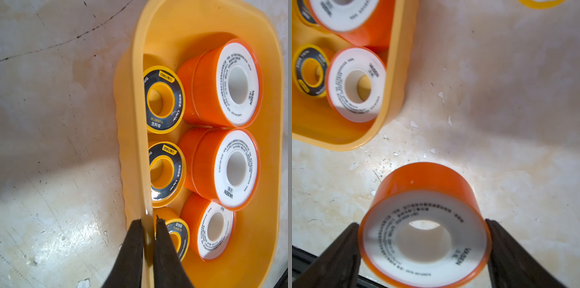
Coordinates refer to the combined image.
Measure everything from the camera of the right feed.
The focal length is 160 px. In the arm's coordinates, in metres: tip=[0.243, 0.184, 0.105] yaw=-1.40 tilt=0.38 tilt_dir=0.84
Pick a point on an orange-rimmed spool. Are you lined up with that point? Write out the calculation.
Orange-rimmed spool: pixel (423, 194)
Going straight down, the gripper lands at: (444, 172)
Error right in the image ≈ 0.003 m
Error up in the image ≈ 0.030 m (as if seen from straight overhead; perspective puts the point's pixel below the landing spot)
Image right, in the arm's axes = (cos(yaw), sin(yaw)) = (cos(-1.40), sin(-1.40)) = (0.170, -0.985)
Image up, in the arm's axes = (-sin(yaw), cos(yaw)) = (0.985, 0.170)
Move = error right · image right + error up · image up = 0.003 · (0.170, -0.985) + 0.030 · (0.985, 0.170) = (0.030, 0.002) m
Goal = tip + move = (0.243, 0.184) + (0.030, 0.002) = (0.273, 0.186) m
Distance to move = √(0.030² + 0.002²) = 0.030 m
Lined up (within 0.02 m)? 0.030 ≥ 0.02, so no
